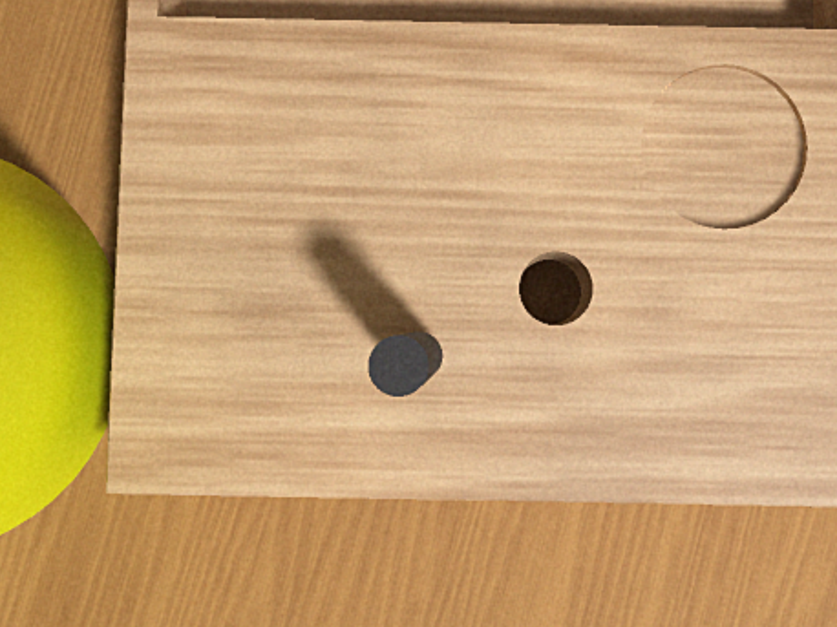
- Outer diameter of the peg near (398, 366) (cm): 1.2
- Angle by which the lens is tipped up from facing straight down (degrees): 4
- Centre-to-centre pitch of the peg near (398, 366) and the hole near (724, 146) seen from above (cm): 9.4
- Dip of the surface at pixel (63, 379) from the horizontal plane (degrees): 88
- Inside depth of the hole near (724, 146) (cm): 0.3
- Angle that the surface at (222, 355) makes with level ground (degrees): 0
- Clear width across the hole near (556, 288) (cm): 1.9
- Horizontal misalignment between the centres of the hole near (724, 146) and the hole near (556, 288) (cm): 5.6
